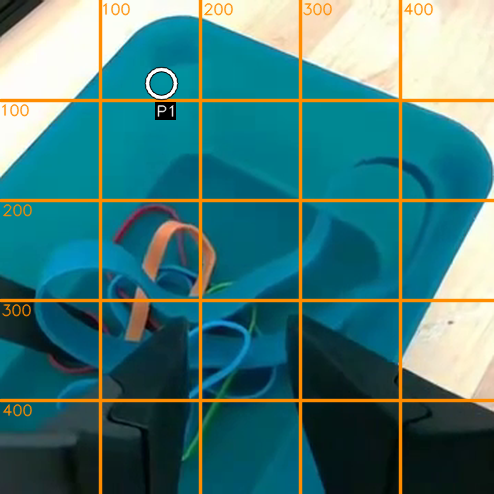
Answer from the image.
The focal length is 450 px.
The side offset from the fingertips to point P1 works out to 0.9 inches left.
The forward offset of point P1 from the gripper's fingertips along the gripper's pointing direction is 3.6 inches.
